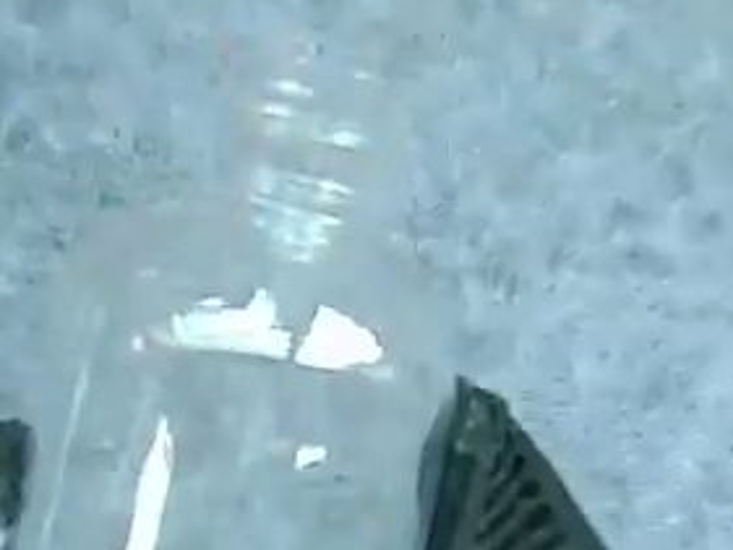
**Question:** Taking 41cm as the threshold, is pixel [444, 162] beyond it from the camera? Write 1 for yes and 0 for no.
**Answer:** 0

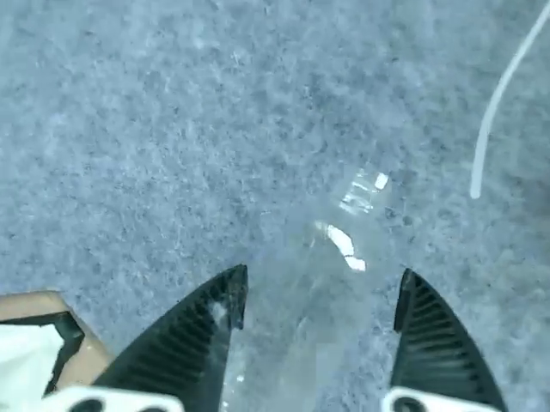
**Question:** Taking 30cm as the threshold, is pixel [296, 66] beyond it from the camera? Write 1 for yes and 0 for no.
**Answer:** 0

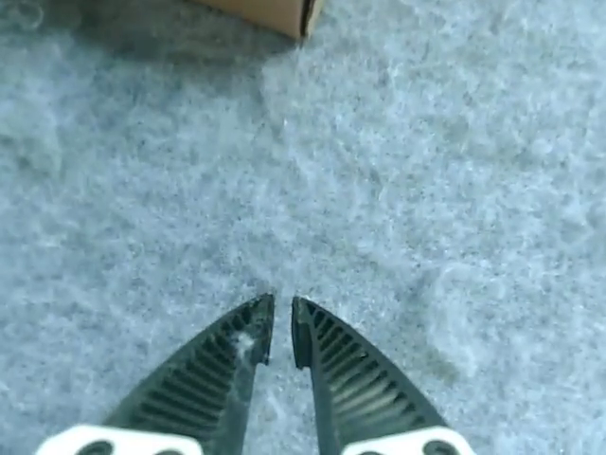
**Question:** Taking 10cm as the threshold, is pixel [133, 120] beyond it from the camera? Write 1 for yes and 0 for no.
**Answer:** 1

